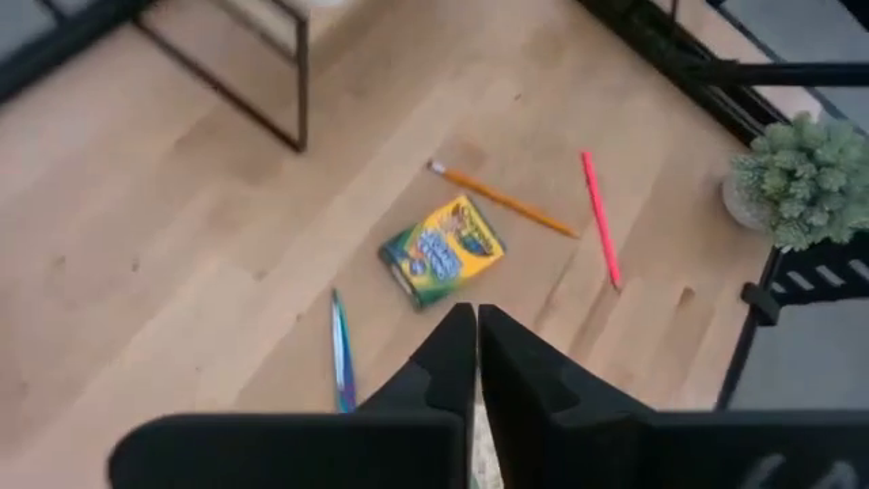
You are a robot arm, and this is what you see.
Straight-line range from the fingertips to the green-yellow crayon box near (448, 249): 30.6cm.
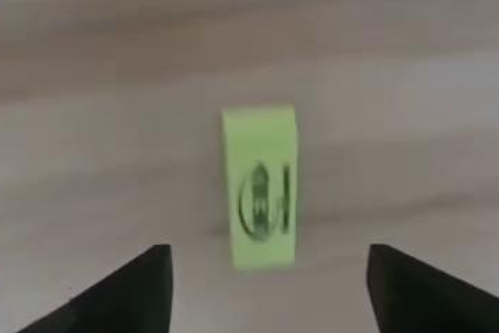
Straight-line range from the fingertips to the yellow-green eraser block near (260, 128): 3.9cm.
